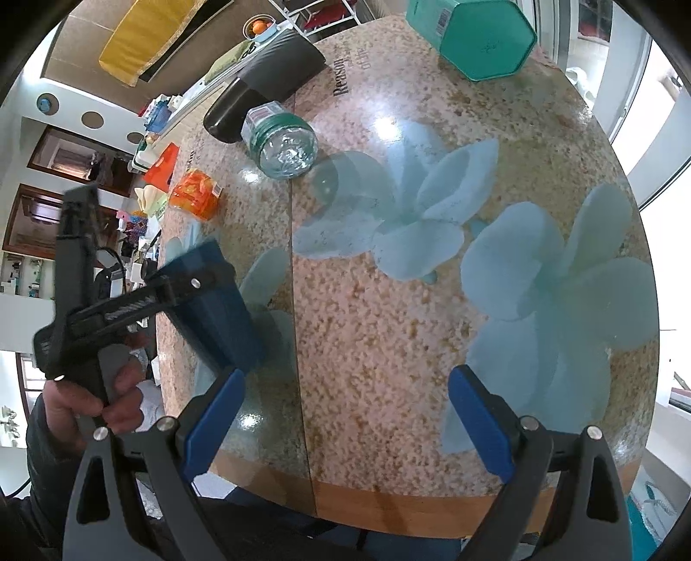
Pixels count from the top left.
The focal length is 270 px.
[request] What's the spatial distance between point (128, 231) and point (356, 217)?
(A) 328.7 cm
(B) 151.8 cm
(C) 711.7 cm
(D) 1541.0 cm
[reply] (B)
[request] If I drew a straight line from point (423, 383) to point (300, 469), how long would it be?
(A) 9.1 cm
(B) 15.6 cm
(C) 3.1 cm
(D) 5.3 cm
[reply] (B)
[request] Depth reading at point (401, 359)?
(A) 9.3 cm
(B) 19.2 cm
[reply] (B)
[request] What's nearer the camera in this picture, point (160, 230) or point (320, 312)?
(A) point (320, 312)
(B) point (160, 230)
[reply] (A)
